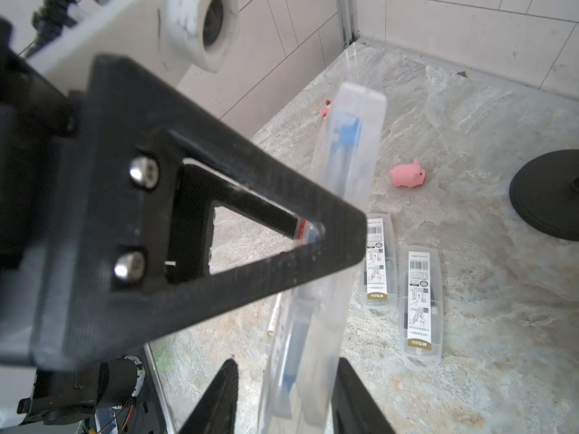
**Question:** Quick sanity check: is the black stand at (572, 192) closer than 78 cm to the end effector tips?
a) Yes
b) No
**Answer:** a

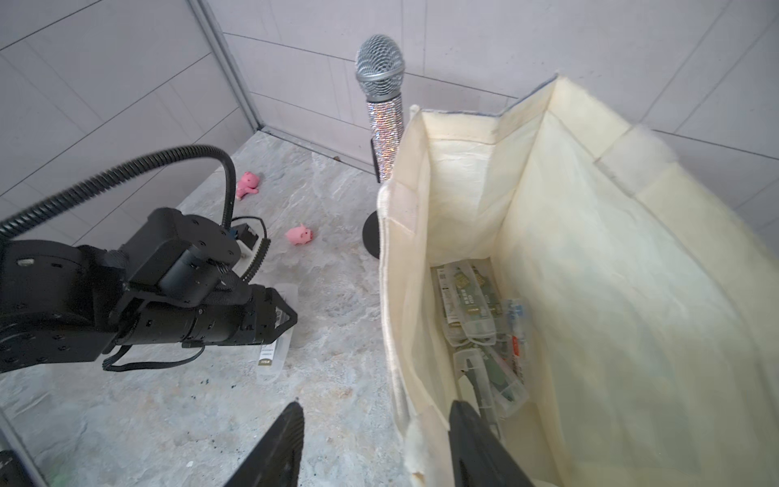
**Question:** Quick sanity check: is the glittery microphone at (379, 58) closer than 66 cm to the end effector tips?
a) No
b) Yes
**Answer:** b

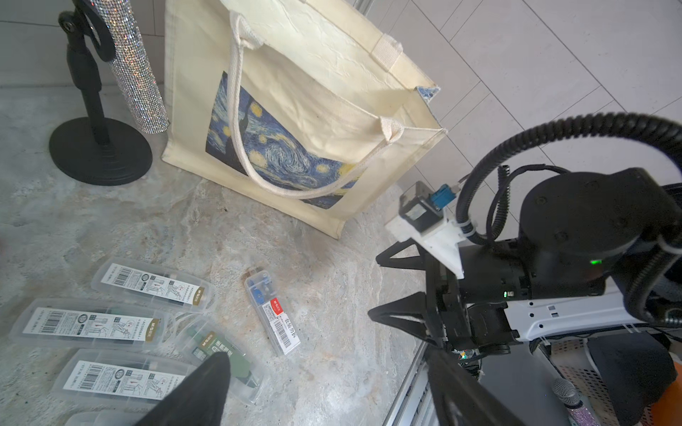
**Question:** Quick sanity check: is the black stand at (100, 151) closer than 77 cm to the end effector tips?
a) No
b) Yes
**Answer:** b

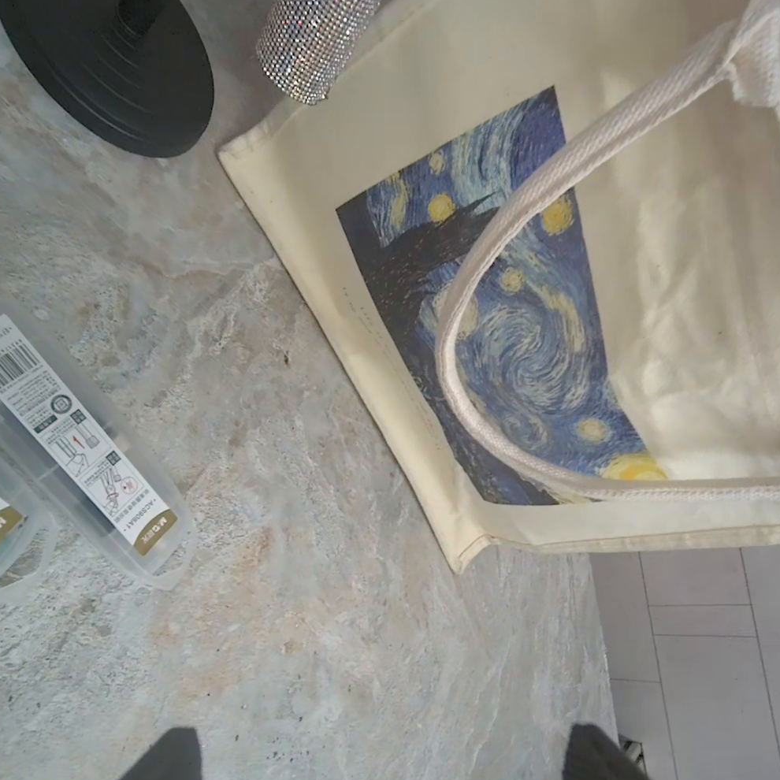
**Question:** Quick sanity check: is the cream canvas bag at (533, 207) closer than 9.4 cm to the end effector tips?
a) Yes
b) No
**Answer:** b

